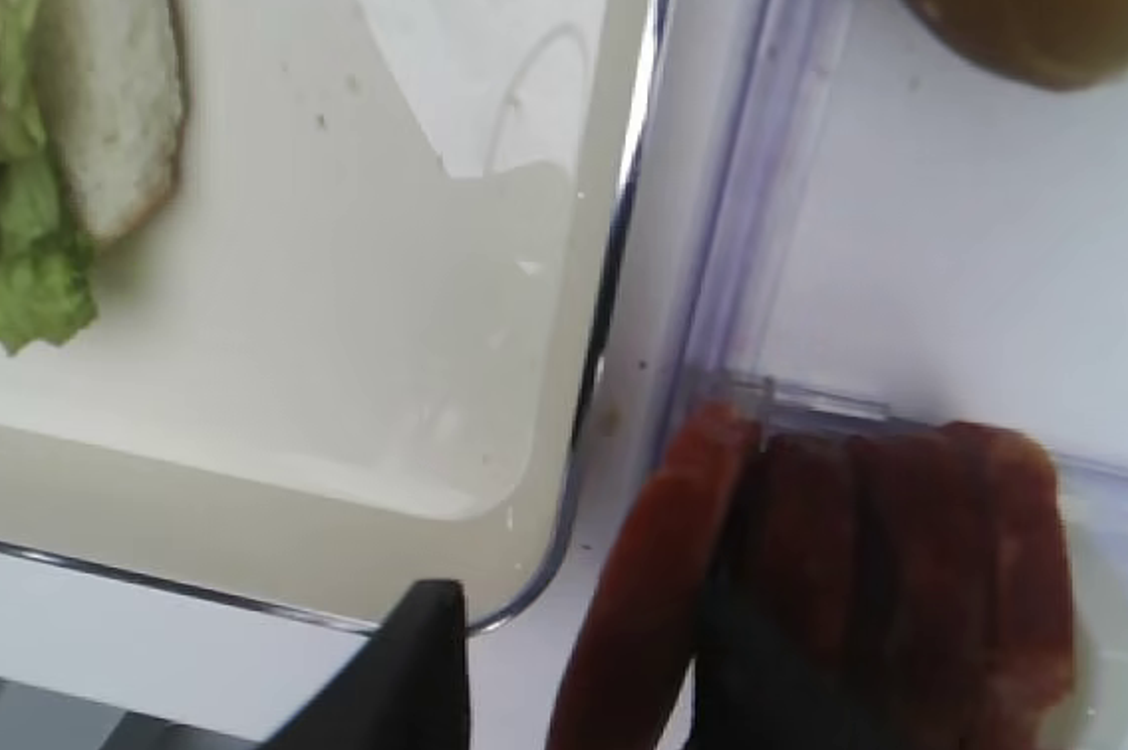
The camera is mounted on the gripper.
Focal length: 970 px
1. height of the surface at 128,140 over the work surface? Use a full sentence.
Relative to the work surface, the height of the surface at 128,140 is 16 millimeters.
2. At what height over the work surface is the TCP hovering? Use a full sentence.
The tool tip's height over the work surface is 64 millimeters.
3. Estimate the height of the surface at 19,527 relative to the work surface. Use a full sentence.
Measured up from the work surface, the surface at 19,527 is at 22 millimeters.
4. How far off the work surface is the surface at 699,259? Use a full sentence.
The surface at 699,259 is 0 millimeters above the work surface.
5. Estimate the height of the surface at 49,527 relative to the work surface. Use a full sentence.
The surface at 49,527 is 21 millimeters above the work surface.
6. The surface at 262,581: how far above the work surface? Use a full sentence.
The surface at 262,581 is 22 millimeters above the work surface.
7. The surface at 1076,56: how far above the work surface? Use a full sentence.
Relative to the work surface, the height of the surface at 1076,56 is 62 millimeters.
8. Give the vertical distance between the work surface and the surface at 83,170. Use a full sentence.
Measured up from the work surface, the surface at 83,170 is at 18 millimeters.
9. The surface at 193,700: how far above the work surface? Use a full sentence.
Measured up from the work surface, the surface at 193,700 is at 0 millimeters.
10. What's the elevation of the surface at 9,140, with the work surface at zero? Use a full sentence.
The surface at 9,140 is 27 millimeters above the work surface.
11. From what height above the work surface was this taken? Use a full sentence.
The camera is 159 millimeters above the work surface.
